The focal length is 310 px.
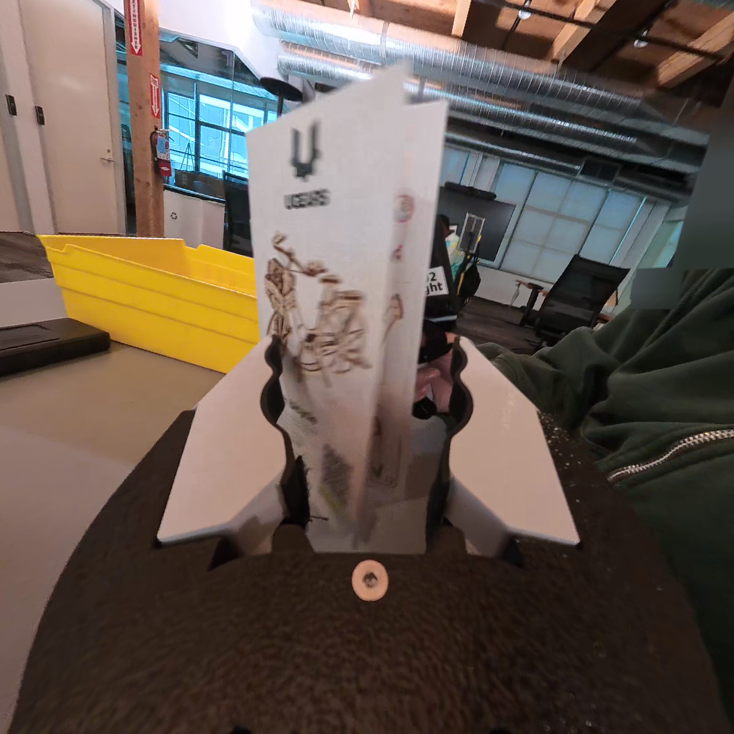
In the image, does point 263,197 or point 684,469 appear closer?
point 263,197

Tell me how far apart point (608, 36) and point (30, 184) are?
6393mm

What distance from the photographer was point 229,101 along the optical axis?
16.065ft

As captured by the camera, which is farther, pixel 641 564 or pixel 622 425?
pixel 622 425

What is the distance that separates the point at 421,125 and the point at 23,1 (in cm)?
522.8

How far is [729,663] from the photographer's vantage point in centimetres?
13.9

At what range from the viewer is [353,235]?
0.338ft

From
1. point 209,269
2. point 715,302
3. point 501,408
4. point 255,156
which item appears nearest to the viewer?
point 501,408

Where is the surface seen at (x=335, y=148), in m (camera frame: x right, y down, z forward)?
(-0.010, -0.069, 0.098)

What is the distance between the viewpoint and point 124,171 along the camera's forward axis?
4.130m

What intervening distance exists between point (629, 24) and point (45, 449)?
554.2cm

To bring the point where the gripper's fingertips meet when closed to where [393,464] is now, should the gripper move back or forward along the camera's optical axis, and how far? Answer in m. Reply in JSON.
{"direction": "back", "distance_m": 0.022}

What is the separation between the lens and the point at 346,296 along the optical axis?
0.110m

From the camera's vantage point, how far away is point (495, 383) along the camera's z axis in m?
0.101

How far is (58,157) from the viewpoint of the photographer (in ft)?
11.039

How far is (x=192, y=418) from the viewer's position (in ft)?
0.283

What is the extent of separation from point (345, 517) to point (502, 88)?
5.408 meters

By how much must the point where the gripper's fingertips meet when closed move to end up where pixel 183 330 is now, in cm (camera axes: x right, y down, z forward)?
(-20.2, -2.5, 18.6)

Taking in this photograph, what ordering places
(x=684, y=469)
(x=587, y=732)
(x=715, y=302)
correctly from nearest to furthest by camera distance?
(x=587, y=732) < (x=684, y=469) < (x=715, y=302)

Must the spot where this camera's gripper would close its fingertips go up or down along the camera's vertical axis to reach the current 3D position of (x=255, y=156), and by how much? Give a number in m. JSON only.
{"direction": "up", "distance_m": 0.067}

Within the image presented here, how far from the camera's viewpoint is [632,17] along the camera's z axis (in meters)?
3.103

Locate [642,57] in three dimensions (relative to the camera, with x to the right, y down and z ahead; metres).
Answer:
(3.250, -3.652, 3.639)

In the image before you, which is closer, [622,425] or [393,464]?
[393,464]

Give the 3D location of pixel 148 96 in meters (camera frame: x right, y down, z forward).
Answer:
(-1.917, -2.369, 2.697)

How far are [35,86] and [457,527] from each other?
204.51 inches

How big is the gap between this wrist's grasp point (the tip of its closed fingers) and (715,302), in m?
0.274

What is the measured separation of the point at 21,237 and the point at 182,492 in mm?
4709
